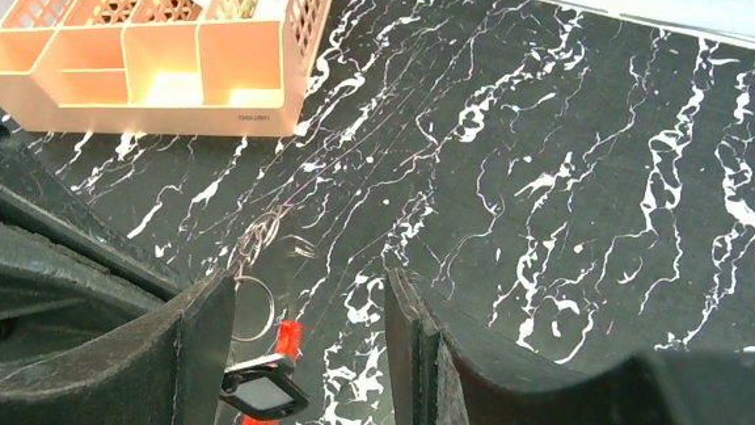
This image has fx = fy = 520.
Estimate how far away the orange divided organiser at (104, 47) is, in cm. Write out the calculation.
True span ~ 33.7 cm
Edges: (8, 12), (324, 18)
Span in the image = sqrt((324 - 8)**2 + (18 - 12)**2) = 316 px
Distance from the camera = focal length * true span / span in the image = 520 * 33.7 / 316 = 55.5 cm
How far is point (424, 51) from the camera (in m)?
0.525
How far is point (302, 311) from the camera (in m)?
0.404
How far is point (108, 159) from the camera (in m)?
0.531
